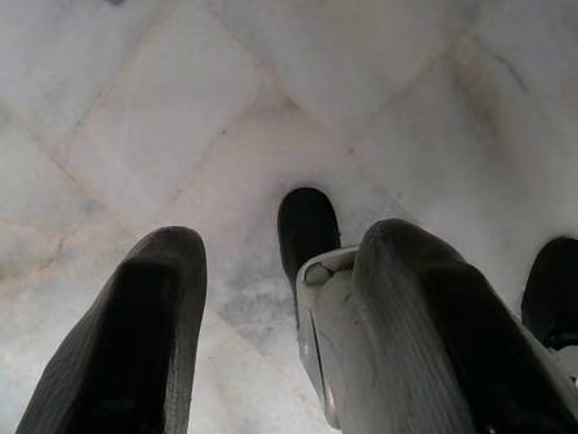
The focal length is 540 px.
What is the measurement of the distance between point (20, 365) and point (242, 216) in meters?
0.340

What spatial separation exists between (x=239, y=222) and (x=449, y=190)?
0.258m

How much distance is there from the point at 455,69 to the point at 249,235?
0.323 m

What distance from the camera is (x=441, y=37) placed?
666mm

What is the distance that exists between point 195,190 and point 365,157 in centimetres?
21.1

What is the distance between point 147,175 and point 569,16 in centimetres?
55.0

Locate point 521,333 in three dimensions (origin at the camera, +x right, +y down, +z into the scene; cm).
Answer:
(2.9, 1.5, 7.0)

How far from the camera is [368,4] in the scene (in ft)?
2.158

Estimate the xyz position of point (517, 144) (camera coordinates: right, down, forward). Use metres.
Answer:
(0.276, -0.089, 0.677)

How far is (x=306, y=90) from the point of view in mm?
656

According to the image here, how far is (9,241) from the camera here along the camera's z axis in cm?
64.5

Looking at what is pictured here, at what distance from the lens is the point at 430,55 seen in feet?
2.183

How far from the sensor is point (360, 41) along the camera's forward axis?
0.659 m

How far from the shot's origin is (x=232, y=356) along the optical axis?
26.03 inches

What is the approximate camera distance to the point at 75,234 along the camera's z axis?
64.7cm

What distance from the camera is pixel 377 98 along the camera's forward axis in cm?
66.2

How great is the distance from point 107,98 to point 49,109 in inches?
2.97

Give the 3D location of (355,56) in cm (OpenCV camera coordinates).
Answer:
(7.9, -19.5, 65.9)
